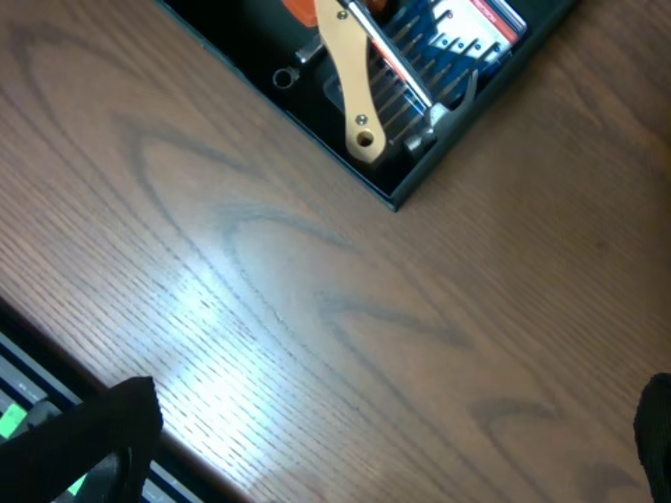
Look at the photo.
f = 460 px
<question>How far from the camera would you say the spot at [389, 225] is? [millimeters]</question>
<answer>328 mm</answer>
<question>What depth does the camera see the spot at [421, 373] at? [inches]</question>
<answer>13.0 in</answer>
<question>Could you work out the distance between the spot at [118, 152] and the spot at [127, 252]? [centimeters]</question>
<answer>7.4 cm</answer>
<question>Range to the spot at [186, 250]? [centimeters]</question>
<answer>34.7 cm</answer>
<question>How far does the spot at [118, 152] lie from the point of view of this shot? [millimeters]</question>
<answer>350 mm</answer>
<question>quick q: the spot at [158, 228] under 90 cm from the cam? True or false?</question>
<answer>true</answer>
